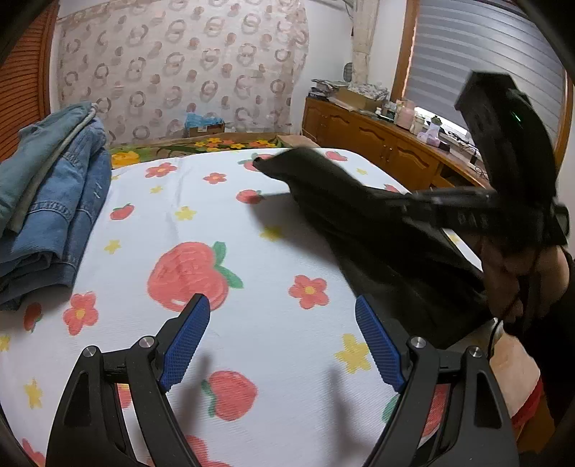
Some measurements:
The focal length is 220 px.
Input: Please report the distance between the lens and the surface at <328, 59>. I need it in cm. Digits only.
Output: 161.1
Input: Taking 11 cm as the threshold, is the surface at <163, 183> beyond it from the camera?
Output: Yes
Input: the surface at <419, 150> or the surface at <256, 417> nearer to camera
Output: surface at <256, 417>
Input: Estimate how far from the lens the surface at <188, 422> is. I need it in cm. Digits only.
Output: 9.3
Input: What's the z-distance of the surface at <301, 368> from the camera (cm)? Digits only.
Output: 13.3
